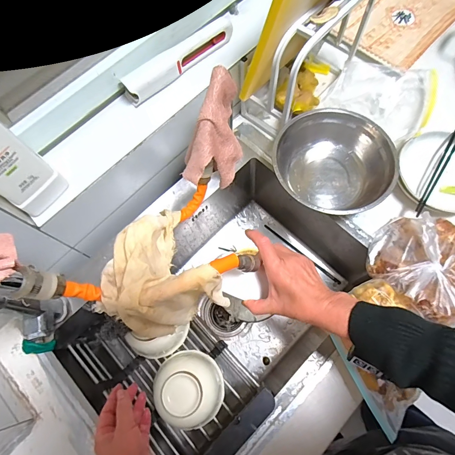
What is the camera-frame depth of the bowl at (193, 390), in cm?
56.5
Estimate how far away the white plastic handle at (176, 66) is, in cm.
57.3
